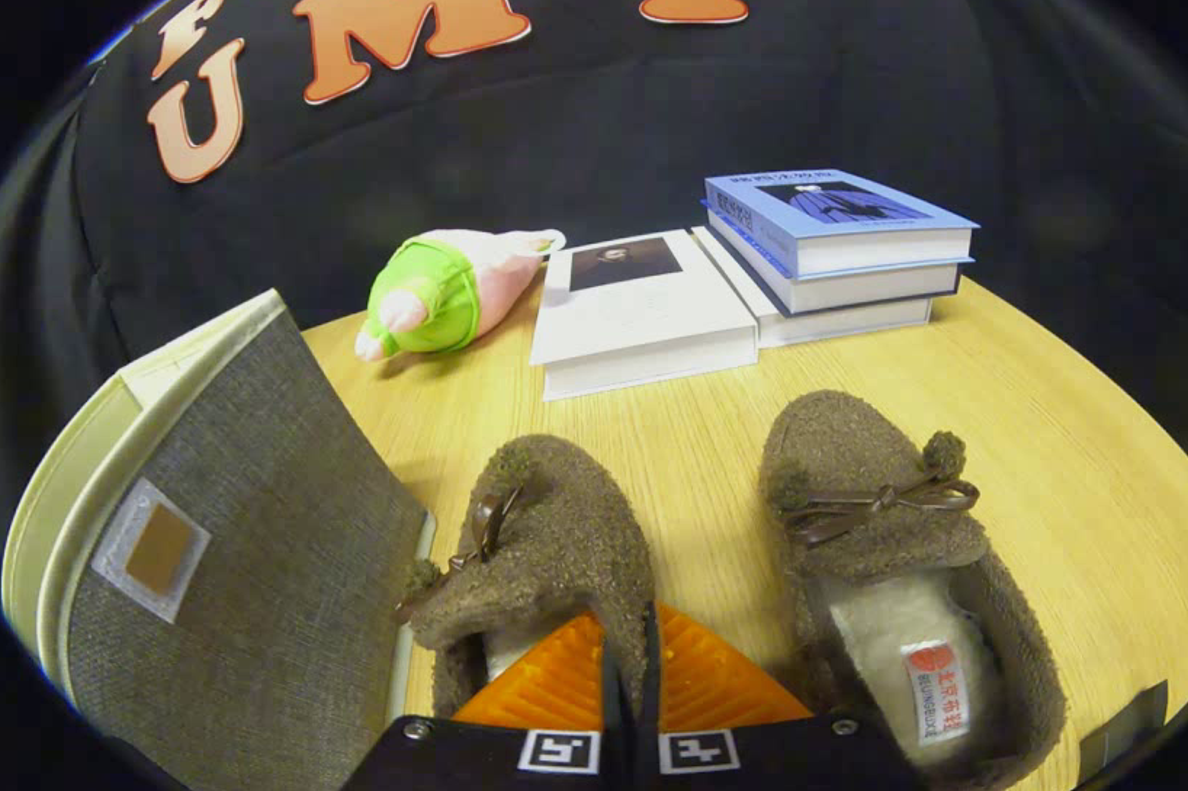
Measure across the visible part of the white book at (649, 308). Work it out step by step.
Real span ≈ 16.3 cm
Edges: (534, 329), (735, 293)
Apparent span = √((735 − 534)² + (329 − 293)²) = 204 px
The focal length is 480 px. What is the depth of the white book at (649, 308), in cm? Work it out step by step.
Depth = focal length × real span ÷ apparent span = 480 × 16.3 ÷ 204 = 38.4 cm
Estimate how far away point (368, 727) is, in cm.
12.7
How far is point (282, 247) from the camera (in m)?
0.58
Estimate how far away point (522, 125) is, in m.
0.54
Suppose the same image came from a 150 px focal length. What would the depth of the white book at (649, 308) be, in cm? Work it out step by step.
Depth = focal length × real span ÷ apparent span = 150 × 16.3 ÷ 204 = 12.0 cm
